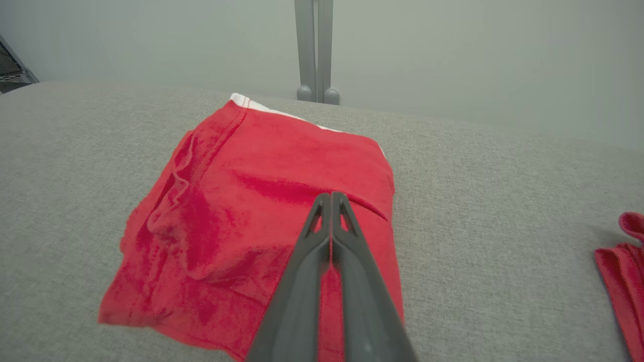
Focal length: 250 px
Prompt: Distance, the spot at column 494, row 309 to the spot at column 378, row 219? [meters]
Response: Roughly 0.095 meters.

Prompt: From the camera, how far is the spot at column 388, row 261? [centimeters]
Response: About 13.7 centimeters from the camera.

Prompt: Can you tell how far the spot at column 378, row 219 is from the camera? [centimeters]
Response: It's 14.9 centimeters away.

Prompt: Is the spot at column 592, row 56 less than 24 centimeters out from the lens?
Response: no

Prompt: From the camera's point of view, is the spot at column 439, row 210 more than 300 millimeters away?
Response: no

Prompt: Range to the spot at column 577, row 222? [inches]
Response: That's 7.8 inches.

